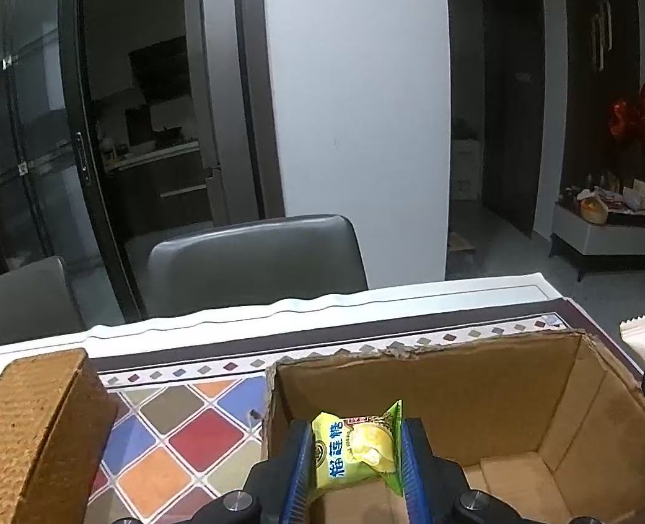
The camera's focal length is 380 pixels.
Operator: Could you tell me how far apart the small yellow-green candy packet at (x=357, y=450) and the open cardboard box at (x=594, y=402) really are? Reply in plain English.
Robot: A string stretched from the small yellow-green candy packet at (x=357, y=450) to the open cardboard box at (x=594, y=402) would measure 22.0 centimeters.
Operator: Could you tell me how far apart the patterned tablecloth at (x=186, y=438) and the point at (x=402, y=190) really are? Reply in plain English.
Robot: A string stretched from the patterned tablecloth at (x=186, y=438) to the point at (x=402, y=190) would measure 111.3 centimeters.
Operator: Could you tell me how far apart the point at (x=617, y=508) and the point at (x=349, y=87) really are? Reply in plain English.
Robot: A string stretched from the point at (x=617, y=508) to the point at (x=349, y=87) would measure 122.0 centimeters.
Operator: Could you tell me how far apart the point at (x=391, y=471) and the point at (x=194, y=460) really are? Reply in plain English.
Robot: A string stretched from the point at (x=391, y=471) to the point at (x=194, y=460) would measure 30.9 centimeters.
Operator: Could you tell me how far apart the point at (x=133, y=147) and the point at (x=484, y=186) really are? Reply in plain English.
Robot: A string stretched from the point at (x=133, y=147) to the point at (x=484, y=186) would measure 327.0 centimeters.
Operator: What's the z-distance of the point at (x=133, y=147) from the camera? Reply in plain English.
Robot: From the viewpoint of this photo, the point at (x=133, y=147) is 321.4 centimeters away.
